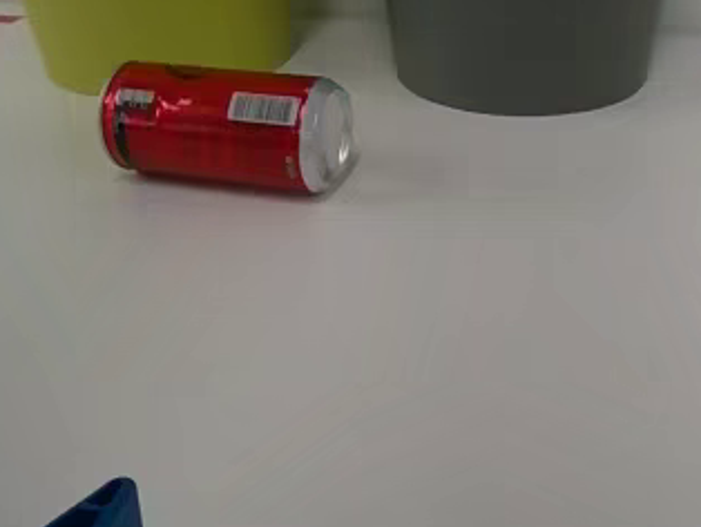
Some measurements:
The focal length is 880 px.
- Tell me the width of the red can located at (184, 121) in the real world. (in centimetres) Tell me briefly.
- Approximately 5.0 cm.
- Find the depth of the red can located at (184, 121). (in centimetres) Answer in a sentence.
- That's 38.6 cm.
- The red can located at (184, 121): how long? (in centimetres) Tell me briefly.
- Best guess, 11.2 cm.
